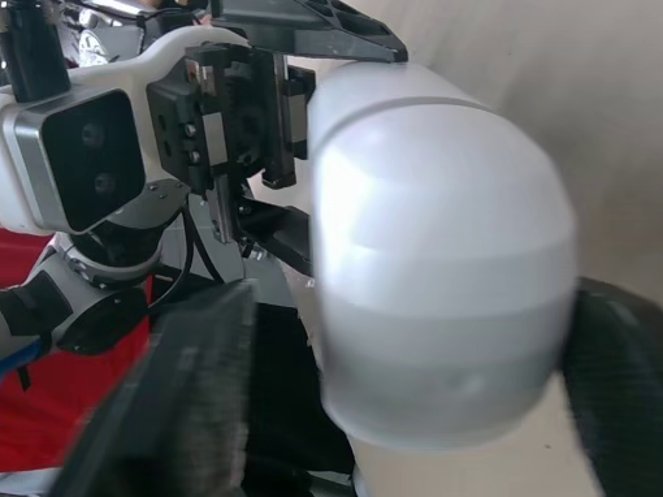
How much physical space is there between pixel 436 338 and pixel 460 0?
26.0cm

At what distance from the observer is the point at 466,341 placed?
76 millimetres

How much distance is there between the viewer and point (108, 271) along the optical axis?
14.04 inches

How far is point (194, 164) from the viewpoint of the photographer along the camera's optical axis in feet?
0.640

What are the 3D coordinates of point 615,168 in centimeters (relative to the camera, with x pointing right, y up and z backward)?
(9.8, 2.7, -17.0)

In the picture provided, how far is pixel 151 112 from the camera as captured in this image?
20.1 centimetres

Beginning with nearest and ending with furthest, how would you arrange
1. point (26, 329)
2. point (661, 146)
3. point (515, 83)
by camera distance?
point (661, 146)
point (515, 83)
point (26, 329)

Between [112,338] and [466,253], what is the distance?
0.359m

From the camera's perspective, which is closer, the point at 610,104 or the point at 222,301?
the point at 222,301

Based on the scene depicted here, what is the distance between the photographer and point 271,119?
0.202 metres

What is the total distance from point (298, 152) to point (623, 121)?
123mm

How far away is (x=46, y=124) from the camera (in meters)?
0.158

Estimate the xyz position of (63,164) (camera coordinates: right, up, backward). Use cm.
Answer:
(-8.5, 2.7, -16.7)

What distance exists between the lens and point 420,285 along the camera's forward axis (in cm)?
7.5

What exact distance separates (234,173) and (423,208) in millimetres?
138

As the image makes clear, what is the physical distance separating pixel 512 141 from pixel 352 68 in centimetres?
7.6

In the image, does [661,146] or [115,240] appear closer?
[661,146]

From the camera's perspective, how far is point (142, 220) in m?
0.336

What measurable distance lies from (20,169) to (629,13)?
21.7 cm

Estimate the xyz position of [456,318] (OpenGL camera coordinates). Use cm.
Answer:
(1.9, -1.0, -7.5)

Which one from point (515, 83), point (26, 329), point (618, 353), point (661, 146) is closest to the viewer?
point (618, 353)

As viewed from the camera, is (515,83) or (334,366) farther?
(515,83)

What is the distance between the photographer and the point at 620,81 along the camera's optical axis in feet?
0.581
